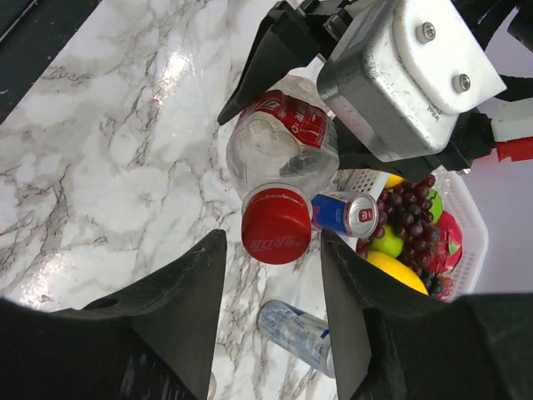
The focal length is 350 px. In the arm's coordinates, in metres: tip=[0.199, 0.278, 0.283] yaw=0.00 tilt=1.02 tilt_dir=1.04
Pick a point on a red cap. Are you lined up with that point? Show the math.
Red cap: at (275, 226)
Spot straight below the gripper: (272, 238)
Gap right in the image ≈ -0.004 m
Gap up in the image ≈ 0.006 m
Image right, in the arm's axes = (cos(yaw), sin(yaw)) = (cos(0.00), sin(0.00)) = (1.000, 0.000)
Image up, in the arm's axes = (-sin(yaw), cos(yaw)) = (0.000, 1.000)
Move = gap right × image right + gap up × image up = -0.004 × (1.000, 0.000) + 0.006 × (0.000, 1.000) = (-0.004, 0.006) m
Goal = tip + move = (0.199, 0.278) + (-0.004, 0.006) = (0.195, 0.284) m
Length of the move = √((-0.004)² + 0.006²) = 0.007 m
Lined up (within 0.02 m)? 0.007 < 0.02, so yes
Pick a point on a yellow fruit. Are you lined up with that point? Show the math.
Yellow fruit: at (392, 266)
Spot straight below the gripper: (272, 238)
Gap right in the image ≈ 0.344 m
Gap up in the image ≈ -0.107 m
Image right, in the arm's axes = (cos(yaw), sin(yaw)) = (cos(0.00), sin(0.00)) = (1.000, 0.000)
Image up, in the arm's axes = (-sin(yaw), cos(yaw)) = (0.000, 1.000)
Move = gap right × image right + gap up × image up = 0.344 × (1.000, 0.000) + (-0.107) × (0.000, 1.000) = (0.344, -0.107) m
Goal = tip + move = (0.199, 0.278) + (0.344, -0.107) = (0.543, 0.171) m
Length of the move = √(0.344² + (-0.107)²) = 0.360 m
Lined up (within 0.02 m)? 0.360 ≥ 0.02, so no
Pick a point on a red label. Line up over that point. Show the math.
Red label: at (303, 119)
Spot straight below the gripper: (272, 238)
Gap right in the image ≈ 0.044 m
Gap up in the image ≈ 0.058 m
Image right, in the arm's axes = (cos(yaw), sin(yaw)) = (cos(0.00), sin(0.00)) = (1.000, 0.000)
Image up, in the arm's axes = (-sin(yaw), cos(yaw)) = (0.000, 1.000)
Move = gap right × image right + gap up × image up = 0.044 × (1.000, 0.000) + 0.058 × (0.000, 1.000) = (0.044, 0.058) m
Goal = tip + move = (0.199, 0.278) + (0.044, 0.058) = (0.243, 0.336) m
Length of the move = √(0.044² + 0.058²) = 0.073 m
Lined up before moving (within 0.02 m)? 0.073 ≥ 0.02, so no
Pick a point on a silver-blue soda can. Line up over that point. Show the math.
Silver-blue soda can: at (303, 334)
Spot straight below the gripper: (272, 238)
Gap right in the image ≈ 0.174 m
Gap up in the image ≈ -0.158 m
Image right, in the arm's axes = (cos(yaw), sin(yaw)) = (cos(0.00), sin(0.00)) = (1.000, 0.000)
Image up, in the arm's axes = (-sin(yaw), cos(yaw)) = (0.000, 1.000)
Move = gap right × image right + gap up × image up = 0.174 × (1.000, 0.000) + (-0.158) × (0.000, 1.000) = (0.174, -0.158) m
Goal = tip + move = (0.199, 0.278) + (0.174, -0.158) = (0.373, 0.120) m
Length of the move = √(0.174² + (-0.158)²) = 0.235 m
Lined up before moving (within 0.02 m)? 0.235 ≥ 0.02, so no
